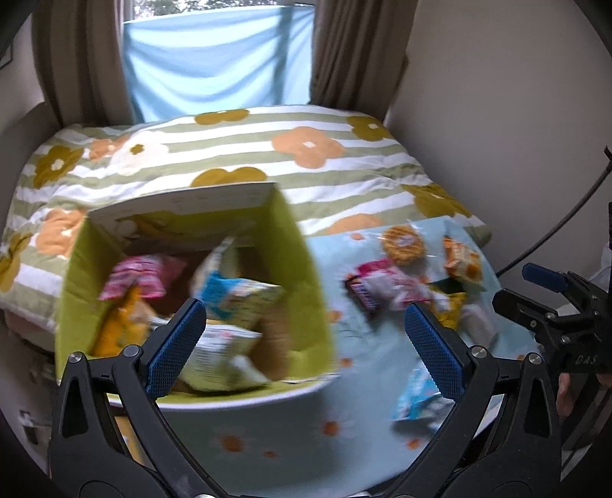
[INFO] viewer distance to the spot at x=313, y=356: 22 cm
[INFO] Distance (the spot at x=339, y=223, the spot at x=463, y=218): 44 cm
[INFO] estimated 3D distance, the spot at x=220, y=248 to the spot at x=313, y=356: 17 cm
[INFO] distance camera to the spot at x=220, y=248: 28 cm
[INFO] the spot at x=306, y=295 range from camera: 25 cm
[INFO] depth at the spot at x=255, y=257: 37 cm
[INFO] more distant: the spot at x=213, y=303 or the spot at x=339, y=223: the spot at x=339, y=223
